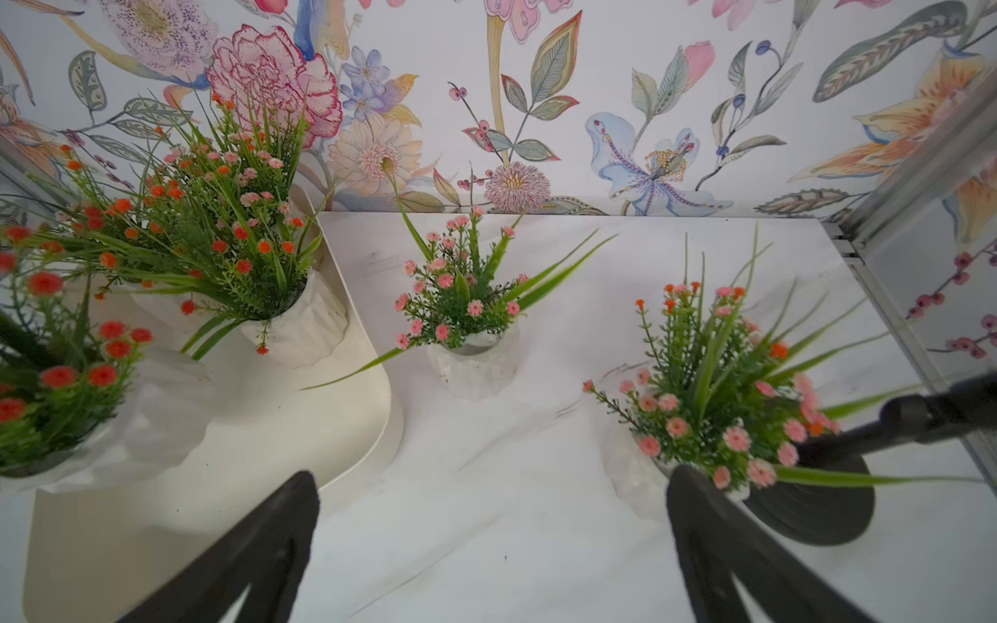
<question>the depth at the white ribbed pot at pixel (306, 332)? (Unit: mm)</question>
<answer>341 millimetres.</answer>
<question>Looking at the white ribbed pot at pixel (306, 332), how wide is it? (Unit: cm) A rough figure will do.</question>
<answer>9 centimetres.</answer>
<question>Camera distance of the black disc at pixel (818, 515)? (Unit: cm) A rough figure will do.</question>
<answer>28 centimetres.</answer>
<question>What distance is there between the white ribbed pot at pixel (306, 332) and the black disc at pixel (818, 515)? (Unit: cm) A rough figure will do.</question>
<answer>46 centimetres.</answer>
